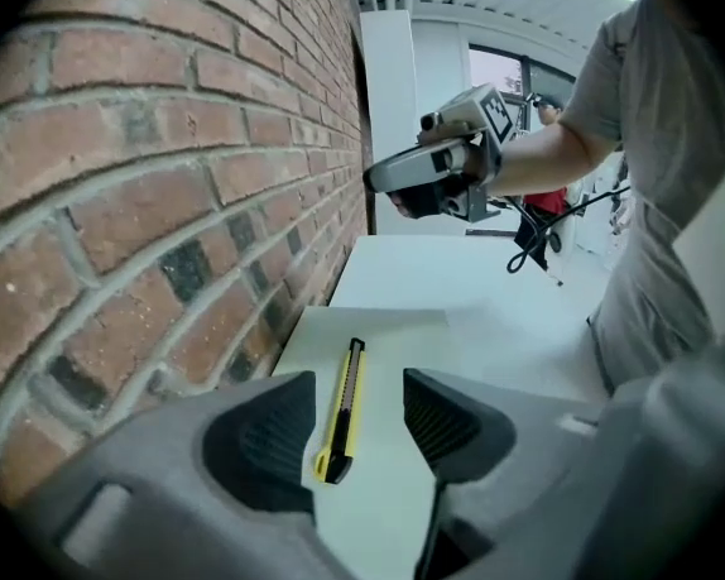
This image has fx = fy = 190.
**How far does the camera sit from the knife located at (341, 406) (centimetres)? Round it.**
The knife located at (341, 406) sits about 19 centimetres away.

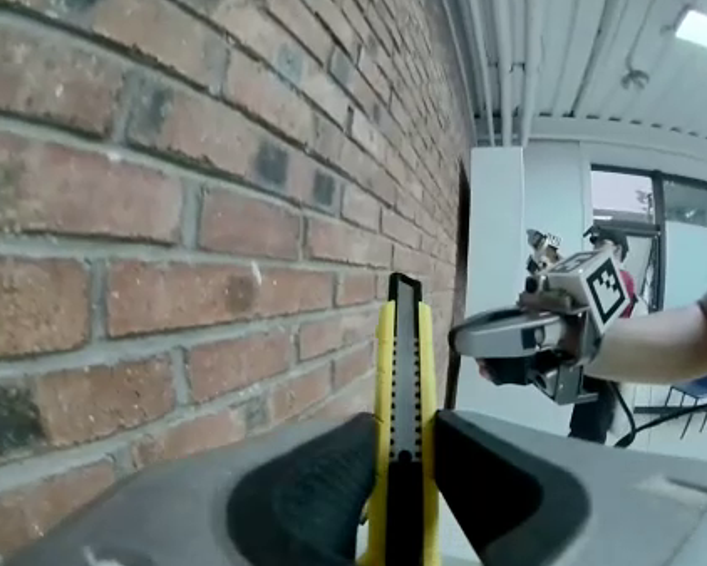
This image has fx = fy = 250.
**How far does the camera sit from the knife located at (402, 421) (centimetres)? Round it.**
The knife located at (402, 421) sits about 10 centimetres away.

